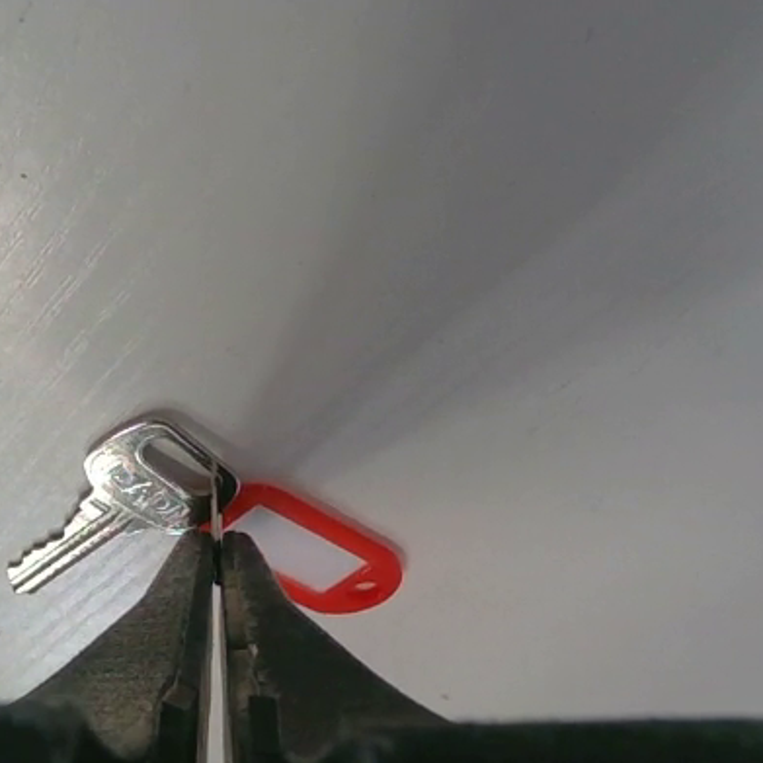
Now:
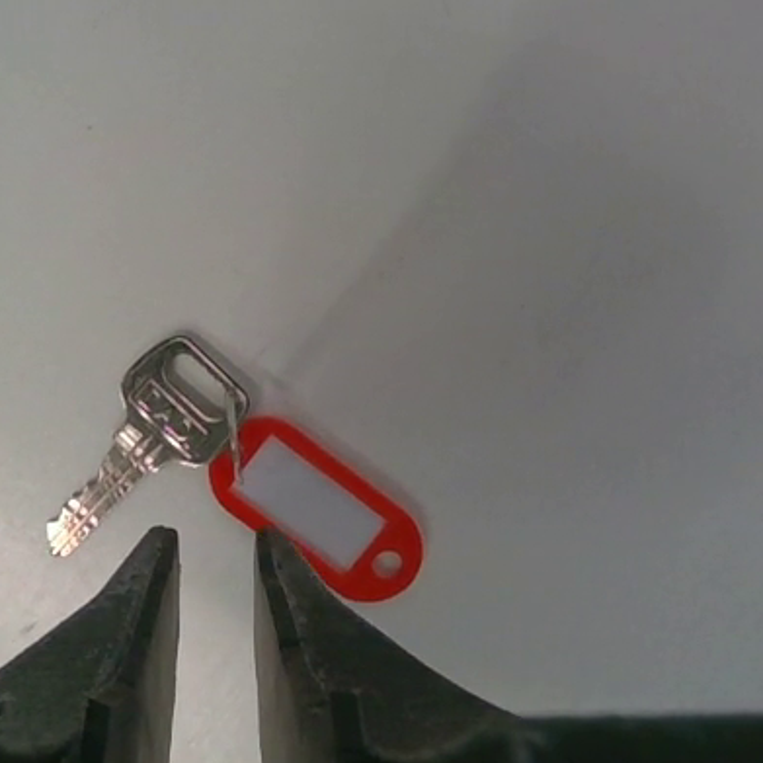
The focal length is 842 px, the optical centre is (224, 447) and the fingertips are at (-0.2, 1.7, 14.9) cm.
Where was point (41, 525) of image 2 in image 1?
[1, 570]
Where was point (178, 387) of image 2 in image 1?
[154, 466]
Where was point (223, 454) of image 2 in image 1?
[206, 519]
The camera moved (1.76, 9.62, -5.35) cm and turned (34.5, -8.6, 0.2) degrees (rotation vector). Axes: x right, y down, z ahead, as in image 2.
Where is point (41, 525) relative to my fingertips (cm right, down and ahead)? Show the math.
In image 1: (1, 570)
Lens distortion: small
With the camera's turn undone = (1, 570) rotated by (-34.5, 8.6, -0.2) degrees = (86, 1211)
Disparity in y = 1211 − 525 = 686 px
Pixels from centre = 1211 − 447 = 764 px
Depth = (focal length × move down − pixels from centre × move ahead) / disparity = (842 × 9.62 − 764 × (-5.35)) / 686 = (8100.04 − (-4087.4)) / 686 = 12187.44 / 686 = 17.8 cm
Right of the camera = (x − centre x) × depth / focal length = (41 − 224) × 17.8 / 842 = -3.9 cm
Down from the camera = (y − centre y) × depth / focal length = (525 − 447) × 17.8 / 842 = 1.6 cm
Offset = (right, down, depth) − fingertips = (-3.9, 1.6, 17.8) − (-0.2, 1.7, 14.9) = (-3.7, -0.1, 2.9) cm
Would the fingertips close on that exact spot? no
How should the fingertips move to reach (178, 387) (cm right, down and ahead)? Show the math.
In image 1: (154, 466)
Lens distortion: small
With the camera's turn undone = (154, 466) rotated by (-34.5, 8.6, -0.2) degrees = (285, 1055)
Disparity in y = 1055 − 387 = 668 px
Pixels from centre = 1055 − 447 = 608 px
Depth = (focal length × move down − pixels from centre × move ahead) / disparity = (842 × 9.62 − 608 × (-5.35)) / 668 = (8100.04 − (-3252.8)) / 668 = 11352.84 / 668 = 17.0 cm
Right of the camera = (x − centre x) × depth / focal length = (178 − 224) × 17.0 / 842 = -0.9 cm
Down from the camera = (y − centre y) × depth / focal length = (387 − 447) × 17.0 / 842 = -1.2 cm
Offset = (right, down, depth) − fingertips = (-0.9, -1.2, 17.0) − (-0.2, 1.7, 14.9) = (-0.7, -2.9, 2.1) cm
Would the fingertips close on that exact spot? no
